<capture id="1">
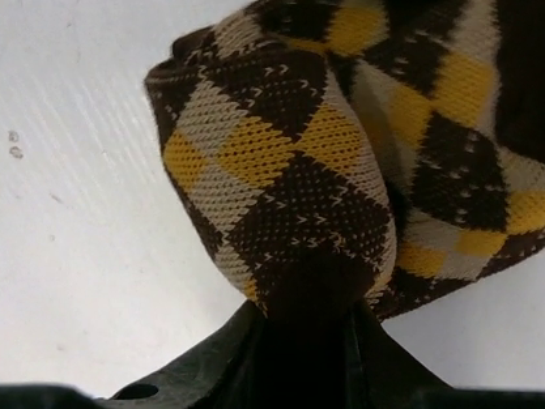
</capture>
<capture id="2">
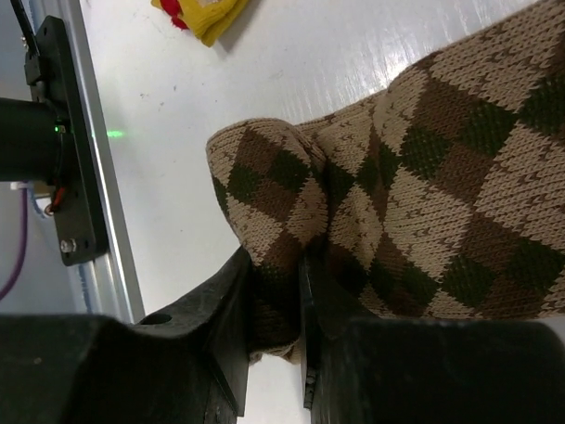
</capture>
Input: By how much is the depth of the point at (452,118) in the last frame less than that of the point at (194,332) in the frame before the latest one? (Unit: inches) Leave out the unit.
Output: 3.3
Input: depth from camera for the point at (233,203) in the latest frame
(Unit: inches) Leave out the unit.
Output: 4.9
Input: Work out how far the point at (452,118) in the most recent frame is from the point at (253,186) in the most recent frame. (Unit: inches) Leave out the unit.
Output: 2.5
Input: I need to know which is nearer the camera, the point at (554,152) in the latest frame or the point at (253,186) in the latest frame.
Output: point at (554,152) in the latest frame
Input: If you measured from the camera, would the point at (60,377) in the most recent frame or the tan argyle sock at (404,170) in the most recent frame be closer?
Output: point at (60,377) in the most recent frame
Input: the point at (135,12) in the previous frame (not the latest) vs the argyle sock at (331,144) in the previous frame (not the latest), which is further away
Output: point at (135,12) in the previous frame (not the latest)
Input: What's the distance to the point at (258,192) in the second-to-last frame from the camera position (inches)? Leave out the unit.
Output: 4.5
